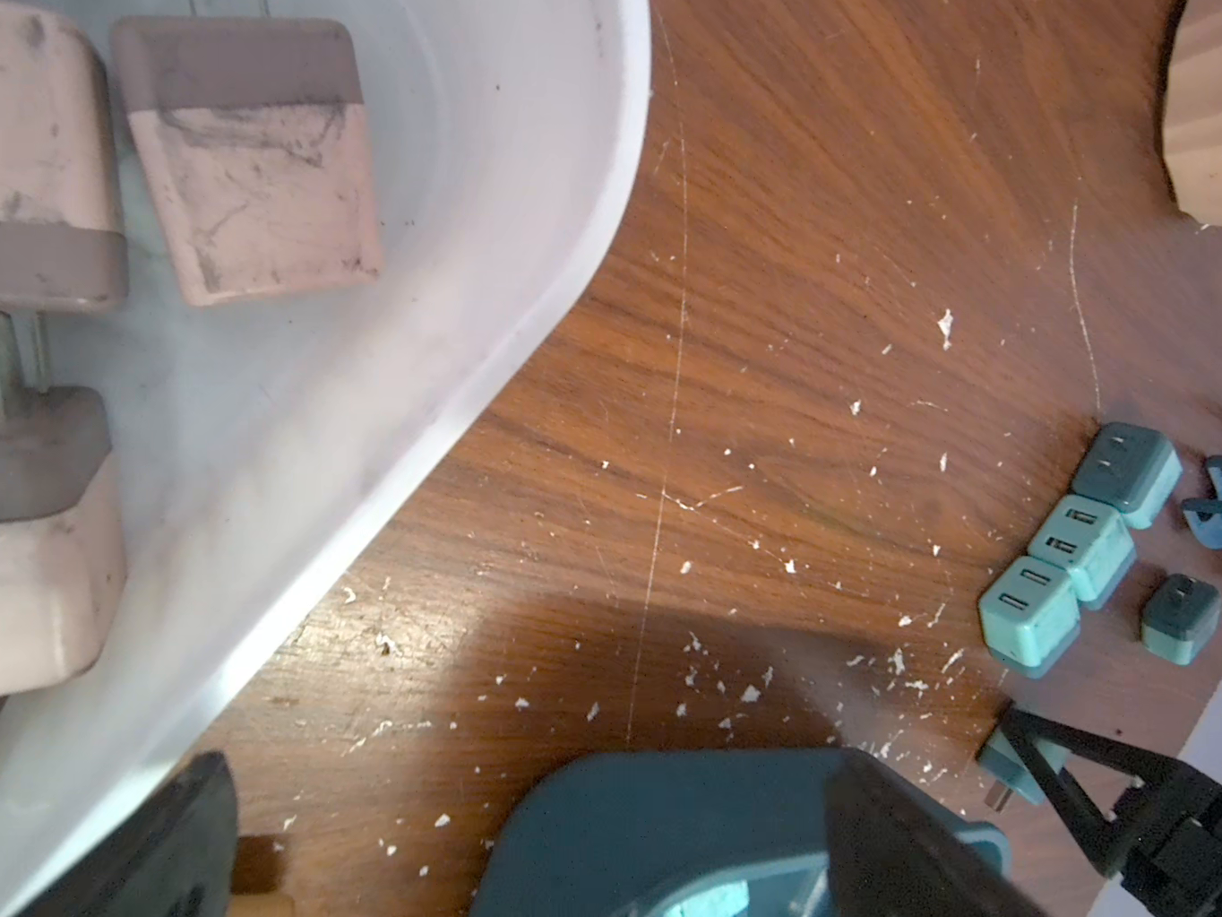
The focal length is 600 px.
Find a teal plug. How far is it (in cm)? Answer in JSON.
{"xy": [1080, 539], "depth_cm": 31.0}
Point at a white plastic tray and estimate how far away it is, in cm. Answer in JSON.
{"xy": [286, 411], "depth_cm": 14.5}
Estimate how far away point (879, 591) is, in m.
0.283
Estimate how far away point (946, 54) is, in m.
0.212
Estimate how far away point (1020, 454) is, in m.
0.301
